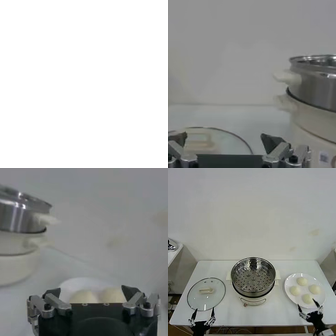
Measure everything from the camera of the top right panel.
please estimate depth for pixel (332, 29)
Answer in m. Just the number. 0.752
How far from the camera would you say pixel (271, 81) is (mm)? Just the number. 779
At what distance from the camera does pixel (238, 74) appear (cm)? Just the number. 76.8
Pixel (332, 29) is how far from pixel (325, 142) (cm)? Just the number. 51.9
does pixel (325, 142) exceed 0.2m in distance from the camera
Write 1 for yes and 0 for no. 1
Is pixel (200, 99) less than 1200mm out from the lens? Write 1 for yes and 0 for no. 1
